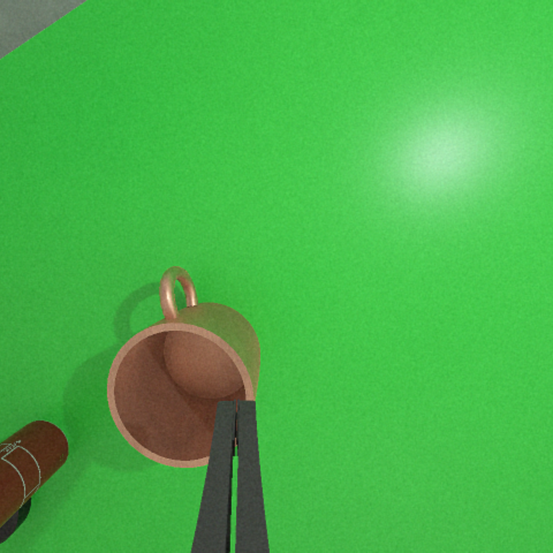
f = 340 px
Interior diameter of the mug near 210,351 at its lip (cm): 8.8
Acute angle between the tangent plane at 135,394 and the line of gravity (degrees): 1
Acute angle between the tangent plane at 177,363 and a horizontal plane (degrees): 0
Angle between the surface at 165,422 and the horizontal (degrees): 89
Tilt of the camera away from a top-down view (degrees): 6
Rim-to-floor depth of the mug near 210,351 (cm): 8.4
